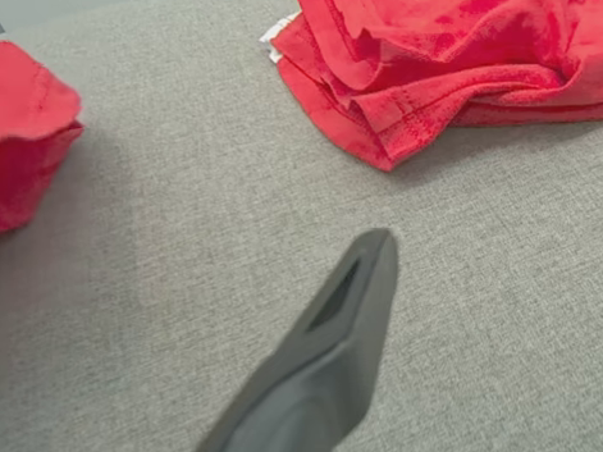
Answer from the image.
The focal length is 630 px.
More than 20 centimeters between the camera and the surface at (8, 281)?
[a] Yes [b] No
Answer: a
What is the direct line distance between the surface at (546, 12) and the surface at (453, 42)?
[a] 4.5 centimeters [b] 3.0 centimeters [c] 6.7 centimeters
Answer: a
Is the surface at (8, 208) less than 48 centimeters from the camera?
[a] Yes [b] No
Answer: a
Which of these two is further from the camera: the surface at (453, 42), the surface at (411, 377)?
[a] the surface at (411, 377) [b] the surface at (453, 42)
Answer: b
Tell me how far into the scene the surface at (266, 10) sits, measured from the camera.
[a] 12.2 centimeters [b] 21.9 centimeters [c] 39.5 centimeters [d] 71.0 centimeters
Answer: c
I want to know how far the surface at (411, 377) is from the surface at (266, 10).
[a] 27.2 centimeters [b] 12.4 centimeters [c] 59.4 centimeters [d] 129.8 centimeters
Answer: a
